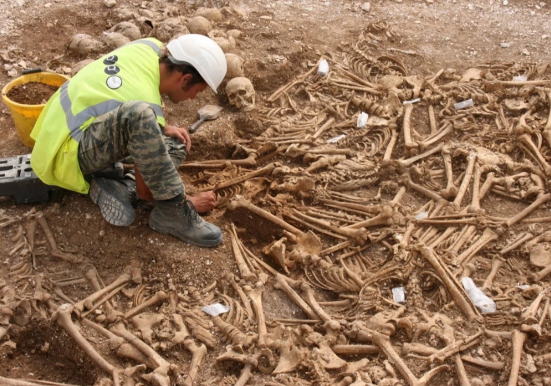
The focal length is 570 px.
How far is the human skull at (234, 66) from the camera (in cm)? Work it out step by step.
Edges: (230, 53), (230, 79)
True size: about 26.3 cm
Apparent size = 79 - 53 = 26 px
Depth = focal length * true size / apparent size = 570 * 26.3 / 26 = 576.6 cm
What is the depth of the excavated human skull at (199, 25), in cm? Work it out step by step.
Edges: (186, 25), (212, 25)
True size: about 29.7 cm
Apparent size = 212 - 186 = 26 px
Depth = focal length * true size / apparent size = 570 * 29.7 / 26 = 651.1 cm
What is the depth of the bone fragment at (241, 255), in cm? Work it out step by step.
Edges: (229, 225), (252, 279)
True size: about 40.6 cm
Apparent size = sqrt((252 - 229)^2 + (279 - 225)^2) = 59 px
Depth = focal length * true size / apparent size = 570 * 40.6 / 59 = 392.2 cm
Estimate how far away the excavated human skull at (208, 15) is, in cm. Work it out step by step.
Edges: (196, 10), (222, 18)
True size: about 33.6 cm
Apparent size = sqrt((222 - 196)^2 + (18 - 10)^2) = 27 px
Depth = focal length * true size / apparent size = 570 * 33.6 / 27 = 709.3 cm
